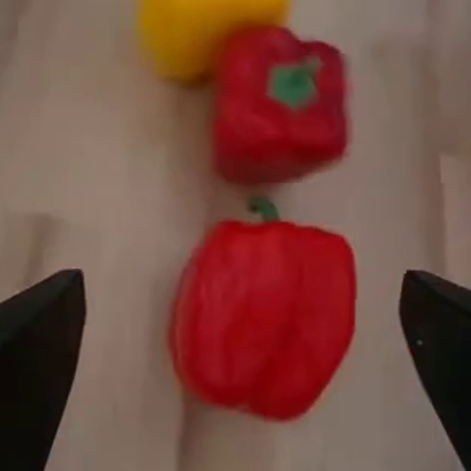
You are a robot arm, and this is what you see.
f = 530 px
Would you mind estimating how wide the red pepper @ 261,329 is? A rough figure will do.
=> 7cm
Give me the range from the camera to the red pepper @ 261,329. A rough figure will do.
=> 19cm
